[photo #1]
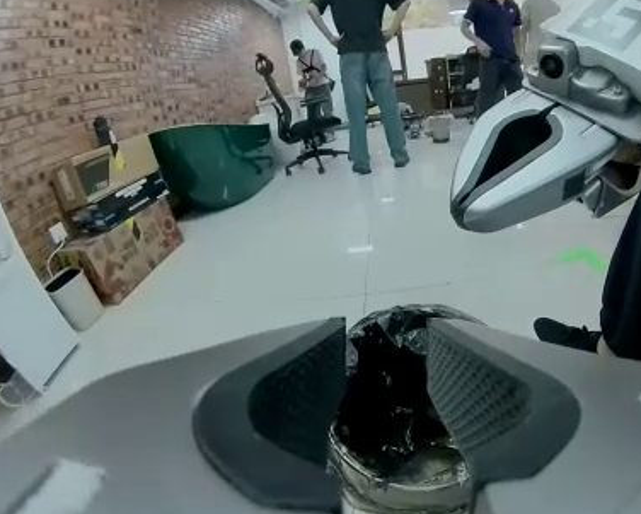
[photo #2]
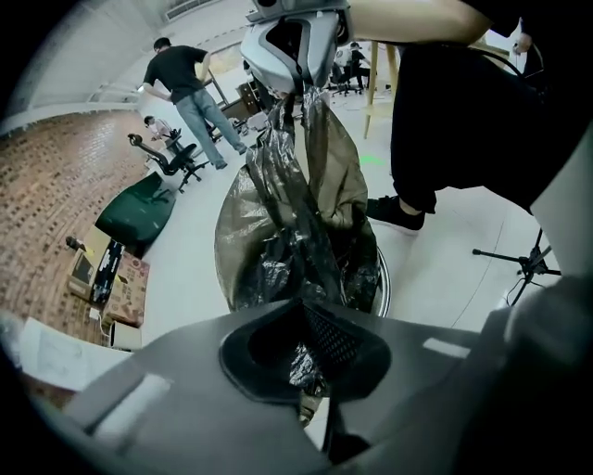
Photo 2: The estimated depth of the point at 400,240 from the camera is 45 cm.
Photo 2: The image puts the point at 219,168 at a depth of 157 cm.
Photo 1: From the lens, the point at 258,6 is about 304 cm away.
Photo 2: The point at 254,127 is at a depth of 204 cm.
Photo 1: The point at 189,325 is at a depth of 99 cm.
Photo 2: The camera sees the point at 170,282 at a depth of 75 cm.
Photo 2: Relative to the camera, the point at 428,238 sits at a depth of 42 cm.
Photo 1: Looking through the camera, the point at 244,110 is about 303 cm away.
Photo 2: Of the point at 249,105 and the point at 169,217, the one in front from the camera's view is the point at 169,217.
